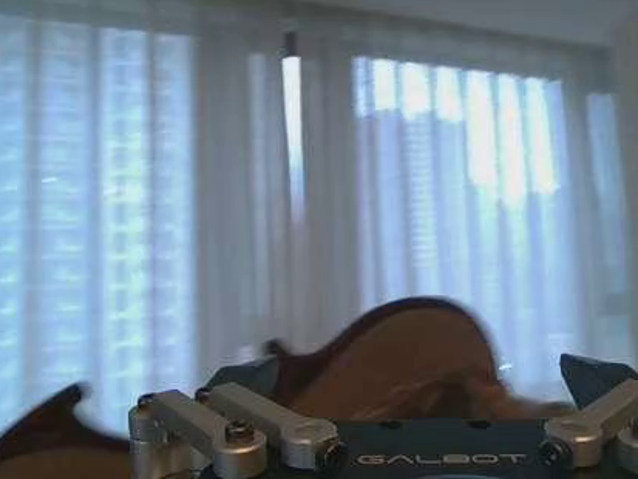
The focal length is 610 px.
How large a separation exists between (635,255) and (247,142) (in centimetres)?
172.7

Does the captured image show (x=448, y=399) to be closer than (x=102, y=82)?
Yes

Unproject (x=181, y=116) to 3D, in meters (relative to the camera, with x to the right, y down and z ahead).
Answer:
(-0.546, -0.494, 2.506)

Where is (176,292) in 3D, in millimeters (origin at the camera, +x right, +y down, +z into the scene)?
(-545, 205, 2443)

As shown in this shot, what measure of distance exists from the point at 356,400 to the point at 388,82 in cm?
156.7

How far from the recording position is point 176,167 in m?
2.483

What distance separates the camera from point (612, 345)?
122.20 inches

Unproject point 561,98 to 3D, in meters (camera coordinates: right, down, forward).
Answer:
(1.309, -0.766, 3.151)

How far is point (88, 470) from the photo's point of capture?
1686mm

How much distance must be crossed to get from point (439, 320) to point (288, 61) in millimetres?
1347

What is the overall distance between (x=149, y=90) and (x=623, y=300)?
257.1 cm

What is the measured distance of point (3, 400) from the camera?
7.335 feet

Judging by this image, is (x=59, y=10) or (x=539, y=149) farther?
(x=539, y=149)

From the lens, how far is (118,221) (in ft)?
7.868

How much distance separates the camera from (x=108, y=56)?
243.4cm

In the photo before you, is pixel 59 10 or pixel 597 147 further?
pixel 597 147

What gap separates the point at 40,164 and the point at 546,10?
210.4 cm

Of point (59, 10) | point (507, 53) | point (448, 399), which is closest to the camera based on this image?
point (448, 399)

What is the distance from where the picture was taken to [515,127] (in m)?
3.037

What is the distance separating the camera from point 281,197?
2.615 metres

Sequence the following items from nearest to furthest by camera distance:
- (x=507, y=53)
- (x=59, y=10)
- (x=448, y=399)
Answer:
(x=448, y=399)
(x=59, y=10)
(x=507, y=53)

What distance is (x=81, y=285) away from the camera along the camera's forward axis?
7.683 ft

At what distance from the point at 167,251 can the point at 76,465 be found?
939 mm
